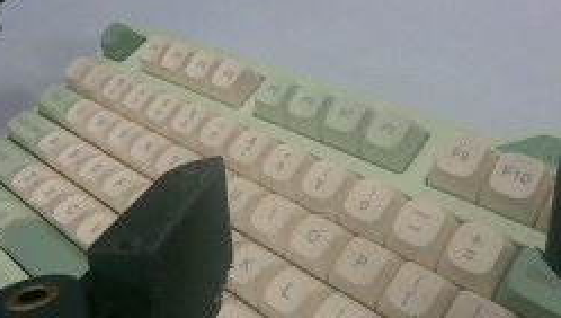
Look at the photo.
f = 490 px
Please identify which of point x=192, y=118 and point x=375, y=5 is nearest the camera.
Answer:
point x=192, y=118
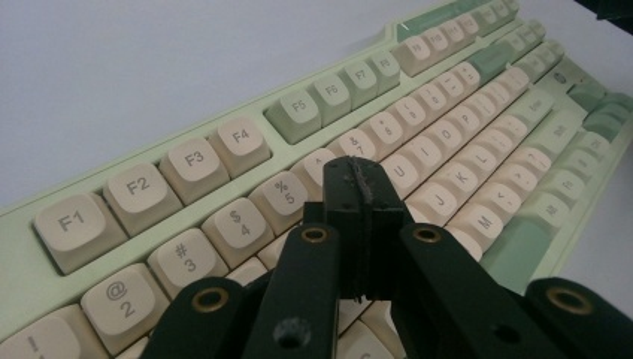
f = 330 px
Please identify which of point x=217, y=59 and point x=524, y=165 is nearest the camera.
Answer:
point x=524, y=165
